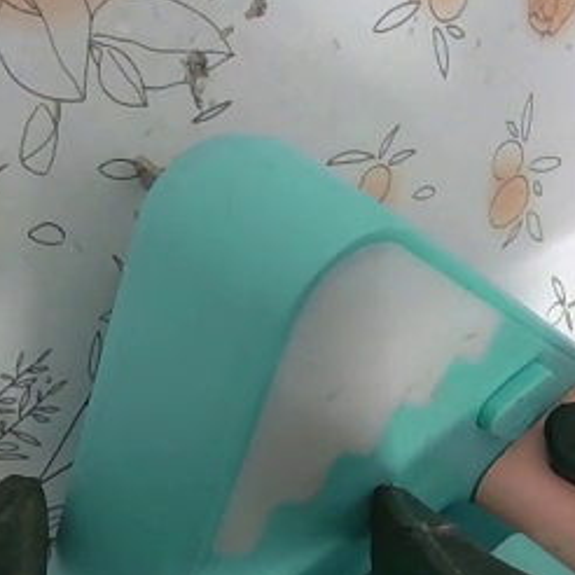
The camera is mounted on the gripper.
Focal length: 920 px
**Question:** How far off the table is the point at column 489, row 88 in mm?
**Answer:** It's 0 mm up.

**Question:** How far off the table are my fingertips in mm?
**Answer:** I'd estimate 25 mm.

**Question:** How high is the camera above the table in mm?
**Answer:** The camera is at 127 mm.

